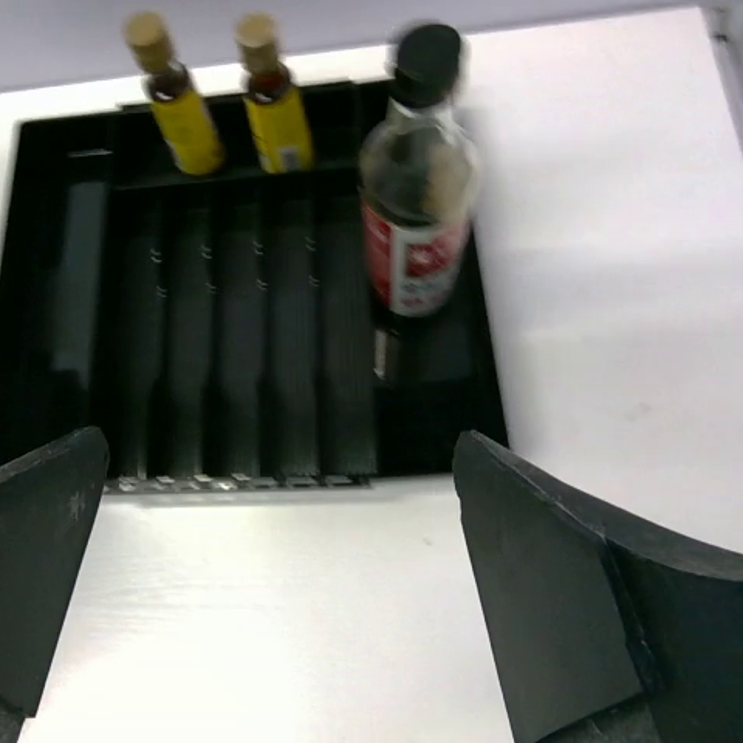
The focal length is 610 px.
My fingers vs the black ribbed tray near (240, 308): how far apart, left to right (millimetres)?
left 45
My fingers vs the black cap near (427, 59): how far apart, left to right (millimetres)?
right 58
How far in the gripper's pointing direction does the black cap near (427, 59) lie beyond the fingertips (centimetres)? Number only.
18.1
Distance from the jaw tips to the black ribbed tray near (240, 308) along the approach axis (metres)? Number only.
0.278
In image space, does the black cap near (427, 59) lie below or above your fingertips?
above
